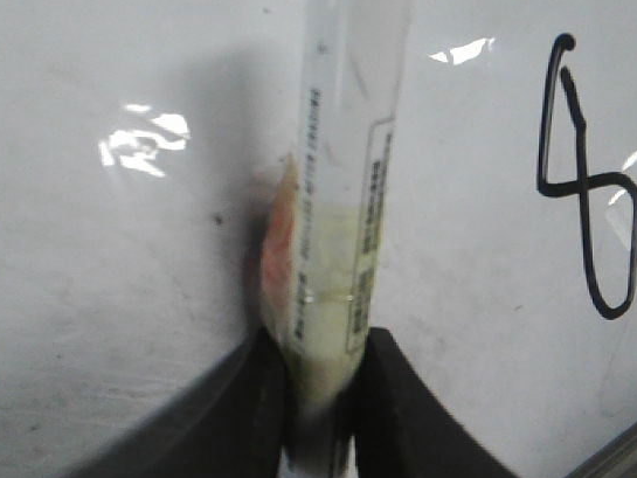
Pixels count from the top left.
<question>Guess how far the spot at pixel (482,285) is from the lens. Measure in cm. Round it. Don't use digits.</question>
<answer>sixteen centimetres</answer>
<question>When you look at this picture and think about how far things are from the camera, which would you say is nearer, the marker near (340,184) or the spot at pixel (389,195)?</question>
<answer>the marker near (340,184)</answer>
<question>Is the spot at pixel (254,25) at less than 18 centimetres from the camera? (yes/no)</question>
<answer>yes</answer>
<question>How far back from the lens is the spot at pixel (265,386), in cm? Round it. Don't use digits.</question>
<answer>nine centimetres</answer>
<question>Give me the direct distance from the spot at pixel (208,201) to the spot at pixel (221,159). Measure in cm. Round it. Don't use digits.</question>
<answer>one centimetre</answer>
<question>Which one is farther, camera-wise: the spot at pixel (314,4) or the spot at pixel (208,201)?</question>
<answer>the spot at pixel (208,201)</answer>
